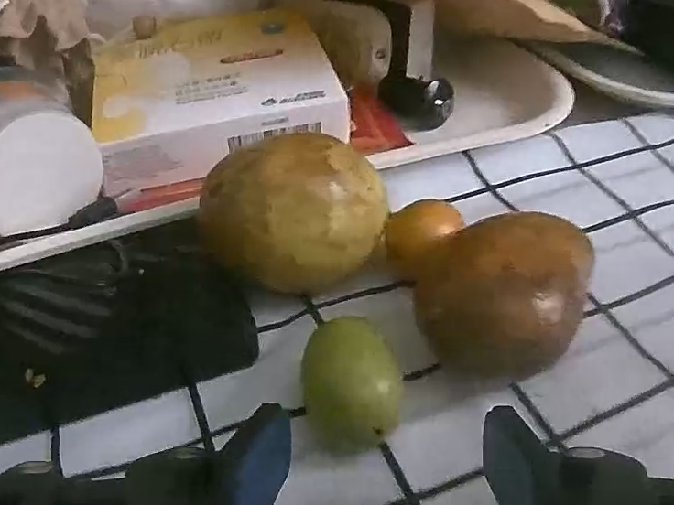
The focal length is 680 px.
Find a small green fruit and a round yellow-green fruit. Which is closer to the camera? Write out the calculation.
Small green fruit: at (350, 384), depth ≈ 17.7 cm
Round yellow-green fruit: at (293, 209), depth ≈ 20.5 cm
Comparison: 17.7 < 20.5
Answer: small green fruit
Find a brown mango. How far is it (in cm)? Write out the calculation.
Pixel: (504, 292)
Opposite edges: (414, 276), (585, 309)
Apparent span = √((585 − 414)² + (309 − 276)²) = 174 px
Real span ≈ 5.2 cm
Depth = focal length × real span / apparent span = 680 × 5.2 / 174 = 20.3 cm
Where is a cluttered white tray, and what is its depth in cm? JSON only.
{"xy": [485, 113], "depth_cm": 32.8}
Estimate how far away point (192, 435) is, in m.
0.19
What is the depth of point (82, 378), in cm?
19.3
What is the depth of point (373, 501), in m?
0.17
